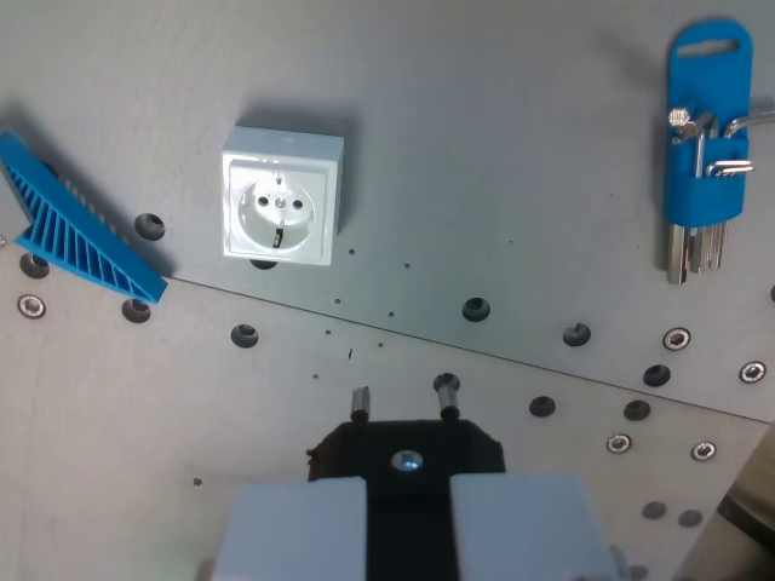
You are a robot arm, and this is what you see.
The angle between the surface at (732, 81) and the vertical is 84 deg.
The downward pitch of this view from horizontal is 63 deg.
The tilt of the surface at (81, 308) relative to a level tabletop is 0 deg.
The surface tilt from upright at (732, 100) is 84 deg.
